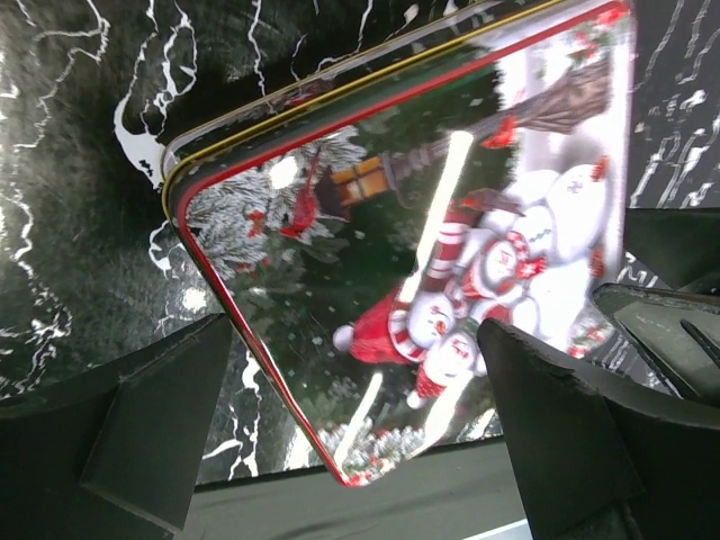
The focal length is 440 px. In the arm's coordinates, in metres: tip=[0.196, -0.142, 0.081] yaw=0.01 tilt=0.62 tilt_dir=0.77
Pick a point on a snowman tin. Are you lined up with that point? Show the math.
Snowman tin: at (425, 199)
Where the gripper would land if it went straight down: (345, 319)
Error right in the picture ≈ 0.028 m
Error up in the picture ≈ 0.042 m
Picture right, in the arm's axes = (cos(yaw), sin(yaw)) = (cos(0.01), sin(0.01)) = (1.000, 0.010)
Picture up, in the arm's axes = (-sin(yaw), cos(yaw)) = (-0.010, 1.000)
Move = error right × picture right + error up × picture up = 0.028 × (1.000, 0.010) + 0.042 × (-0.010, 1.000) = (0.028, 0.042) m
New position = tip + move = (0.196, -0.142) + (0.028, 0.042) = (0.224, -0.100) m
Distance to move = √(0.028² + 0.042²) = 0.050 m
Lined up (within 0.02 m)? 0.050 ≥ 0.02, so no
